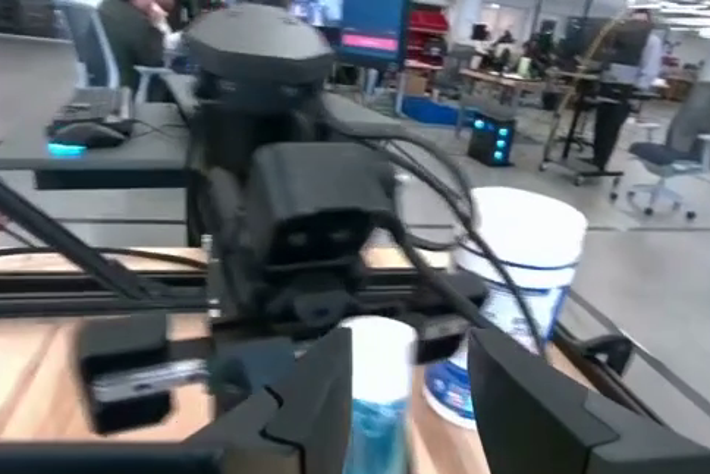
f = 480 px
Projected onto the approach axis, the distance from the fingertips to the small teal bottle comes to 39 mm.
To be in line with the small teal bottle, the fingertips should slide 5 mm left.
